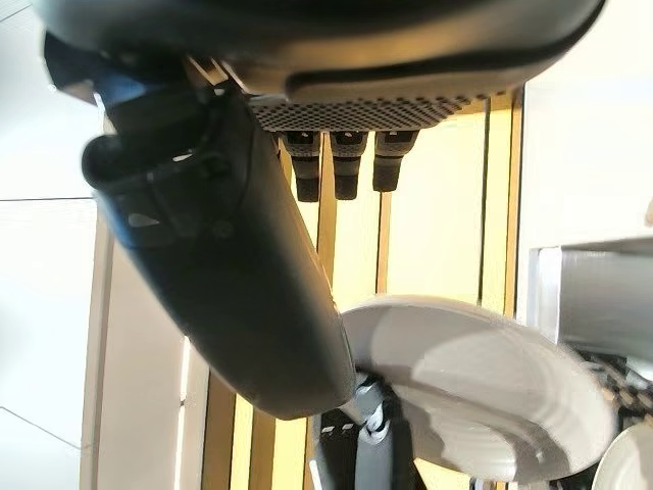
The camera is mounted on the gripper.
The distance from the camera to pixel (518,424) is 23.0 cm.
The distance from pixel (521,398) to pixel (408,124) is 22.3 cm.
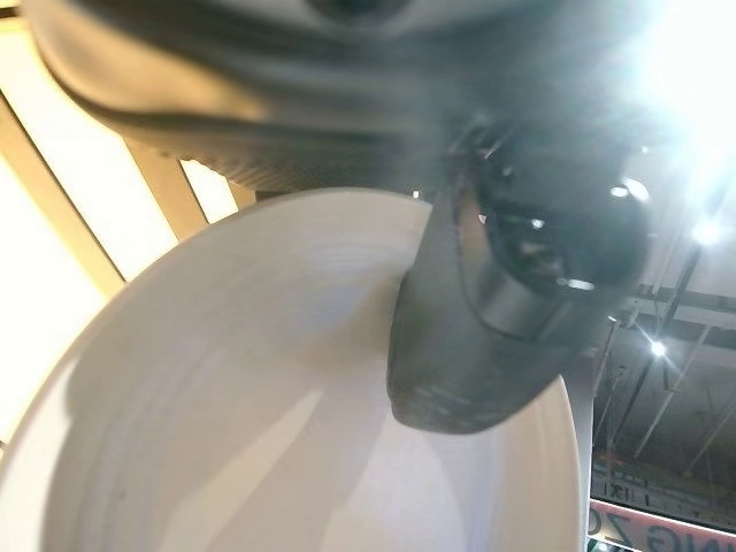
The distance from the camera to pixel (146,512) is 7.3 cm.
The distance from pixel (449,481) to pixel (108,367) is 10.4 cm.
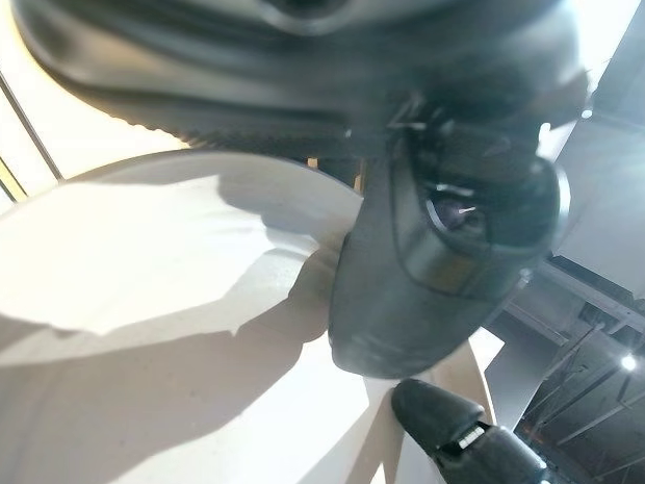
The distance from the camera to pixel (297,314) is 10.0 cm.
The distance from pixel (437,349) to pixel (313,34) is 5.6 cm.
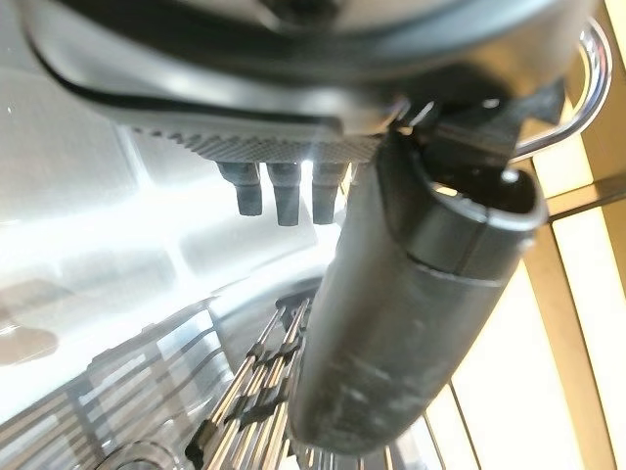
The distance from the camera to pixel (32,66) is 30.8 cm.
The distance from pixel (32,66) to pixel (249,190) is 34.8 cm.
